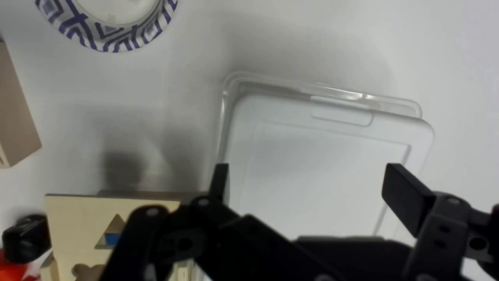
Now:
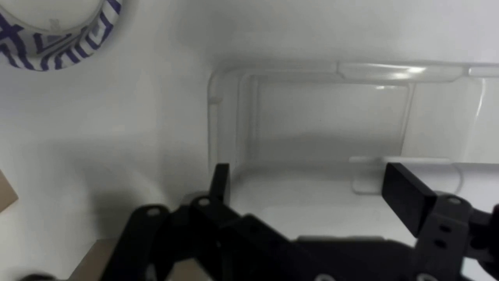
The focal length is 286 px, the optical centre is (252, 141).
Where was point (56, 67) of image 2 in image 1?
[113, 51]
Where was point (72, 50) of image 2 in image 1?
[129, 41]
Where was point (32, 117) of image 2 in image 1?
[73, 83]
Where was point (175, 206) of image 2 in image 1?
[170, 170]
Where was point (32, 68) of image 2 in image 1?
[95, 48]
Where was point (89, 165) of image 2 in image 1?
[110, 128]
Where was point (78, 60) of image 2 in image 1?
[131, 49]
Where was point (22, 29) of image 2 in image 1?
[87, 17]
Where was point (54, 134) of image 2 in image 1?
[87, 99]
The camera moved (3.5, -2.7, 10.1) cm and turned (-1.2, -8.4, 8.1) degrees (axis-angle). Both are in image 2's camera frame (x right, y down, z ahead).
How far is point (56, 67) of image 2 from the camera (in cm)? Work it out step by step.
Match in image 1: (113, 51)
Lens distortion: small
Corrected for the turn = (113, 51) rotated by (1.2, 8.4, -8.1) degrees = (150, 67)
Parallax in x = 150 - 56 = 94 px
Pixels from centre = 150 - 252 = -102 px
Depth = (focal length * move right - pixels from centre * move ahead) / parallax = (286 * 3.5 - (-102) * 10.1) / 94 = (1001 - (-1030.2)) / 94 = 2031.2 / 94 = 21.6 cm
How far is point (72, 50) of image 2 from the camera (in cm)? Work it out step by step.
Match in image 1: (129, 41)
Lens distortion: small
Corrected for the turn = (129, 41) rotated by (1.2, 8.4, -8.1) degrees = (163, 54)
Parallax in x = 163 - 72 = 91 px
Pixels from centre = 163 - 252 = -89 px
Depth = (focal length * move right - pixels from centre * move ahead) / parallax = (286 * 3.5 - (-89) * 10.1) / 91 = (1001 - (-898.9)) / 91 = 1899.9 / 91 = 20.9 cm
